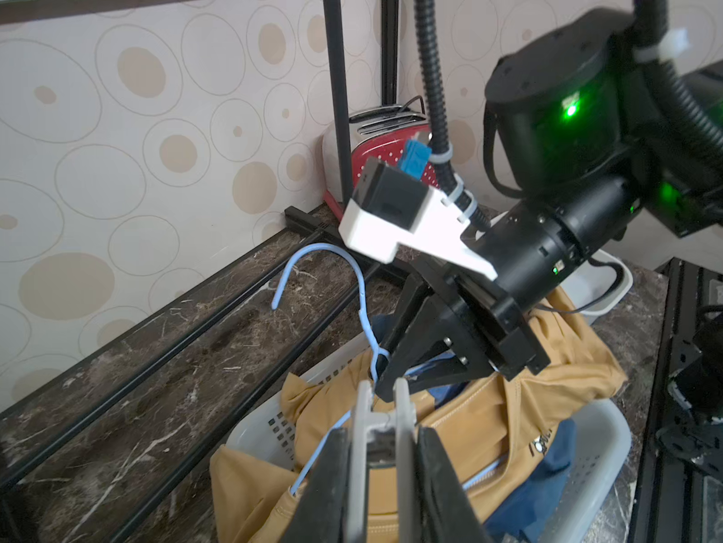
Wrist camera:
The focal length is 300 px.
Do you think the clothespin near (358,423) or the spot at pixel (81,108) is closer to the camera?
clothespin near (358,423)

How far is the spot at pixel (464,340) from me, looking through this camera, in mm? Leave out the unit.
183

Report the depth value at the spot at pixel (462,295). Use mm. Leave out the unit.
189

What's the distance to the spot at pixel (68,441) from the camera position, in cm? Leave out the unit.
41.1

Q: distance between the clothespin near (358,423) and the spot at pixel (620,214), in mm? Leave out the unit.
194

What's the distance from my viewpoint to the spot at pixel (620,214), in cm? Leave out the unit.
17.5

